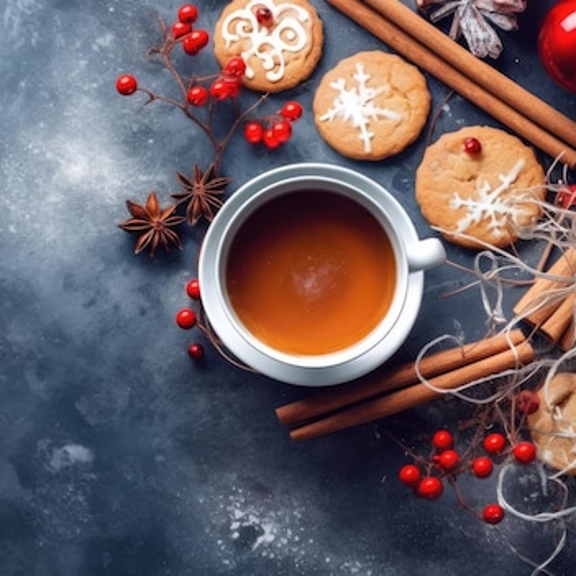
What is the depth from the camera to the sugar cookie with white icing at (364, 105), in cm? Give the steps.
Opposite edges: (312, 105), (430, 105)
True span across the view ≈ 6.3 cm
Span in pixels = 430 − 312 = 118 px
Focal length ≈ 1430 px
Depth = focal length × true span ÷ span in pixels = 1430 × 6.3 ÷ 118 = 76.3 cm
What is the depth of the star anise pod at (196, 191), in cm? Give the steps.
Opposite edges: (195, 164), (195, 225)
True span across the view ≈ 3.3 cm
Span in pixels = 225 − 164 = 61 px
Depth = focal length × true span ÷ span in pixels = 1430 × 3.3 ÷ 61 = 77.4 cm
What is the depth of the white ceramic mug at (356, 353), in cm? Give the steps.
Opposite edges: (198, 260), (446, 260)
True span across the view ≈ 12.4 cm
Span in pixels = 446 − 198 = 248 px
Depth = focal length × true span ÷ span in pixels = 1430 × 12.4 ÷ 248 = 71.5 cm
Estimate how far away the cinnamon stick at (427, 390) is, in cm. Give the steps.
Opposite edges: (294, 440), (534, 349)
True span across the view ≈ 13.5 cm
Span in pixels = √((534 − 294)² + (440 − 349)²) = 257 px
Depth = focal length × true span ÷ span in pixels = 1430 × 13.5 ÷ 257 = 75.1 cm
